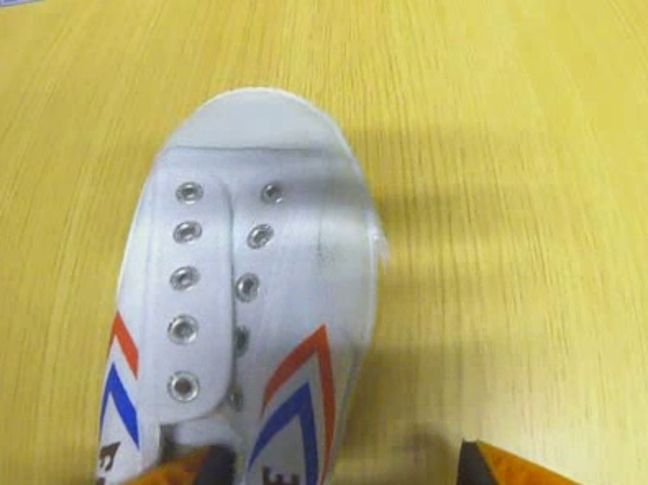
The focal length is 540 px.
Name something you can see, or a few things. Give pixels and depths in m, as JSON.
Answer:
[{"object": "wooden table", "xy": [565, 174], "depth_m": 0.218}, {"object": "white canvas shoe", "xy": [246, 287], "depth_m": 0.156}]

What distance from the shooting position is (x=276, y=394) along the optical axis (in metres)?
0.142

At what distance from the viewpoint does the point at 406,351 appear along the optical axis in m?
0.188

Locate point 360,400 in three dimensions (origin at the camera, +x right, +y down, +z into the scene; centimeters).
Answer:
(1.2, 6.4, 18.1)

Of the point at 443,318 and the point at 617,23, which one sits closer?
the point at 443,318

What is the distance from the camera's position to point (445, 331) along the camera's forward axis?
19.0 cm

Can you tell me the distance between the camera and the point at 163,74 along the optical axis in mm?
272

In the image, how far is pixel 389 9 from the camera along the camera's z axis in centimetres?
28.1

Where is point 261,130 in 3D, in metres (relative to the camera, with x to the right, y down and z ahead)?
(-0.022, -0.045, 0.184)

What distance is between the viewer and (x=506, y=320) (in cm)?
19.0

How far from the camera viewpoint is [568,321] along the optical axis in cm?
18.7

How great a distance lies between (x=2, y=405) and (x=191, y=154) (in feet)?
0.495

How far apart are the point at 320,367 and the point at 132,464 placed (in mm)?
64

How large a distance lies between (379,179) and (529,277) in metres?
0.077

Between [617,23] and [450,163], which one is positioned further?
[617,23]

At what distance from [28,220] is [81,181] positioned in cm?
3.5

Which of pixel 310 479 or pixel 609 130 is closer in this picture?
pixel 310 479

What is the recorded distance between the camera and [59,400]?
0.637 feet
